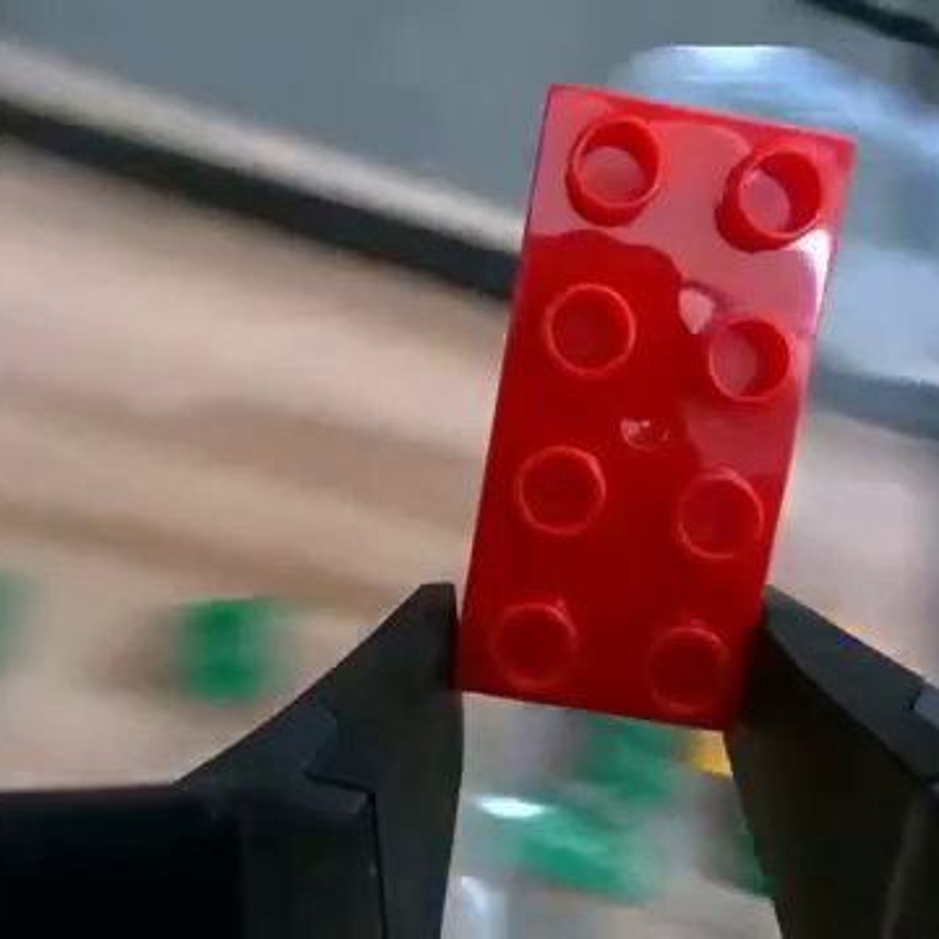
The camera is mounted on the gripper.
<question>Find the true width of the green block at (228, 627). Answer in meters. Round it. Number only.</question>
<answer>0.03</answer>
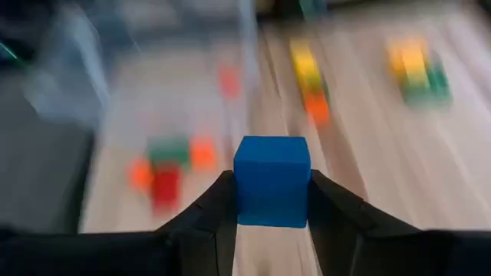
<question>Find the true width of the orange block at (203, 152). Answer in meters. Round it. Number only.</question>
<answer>0.04</answer>
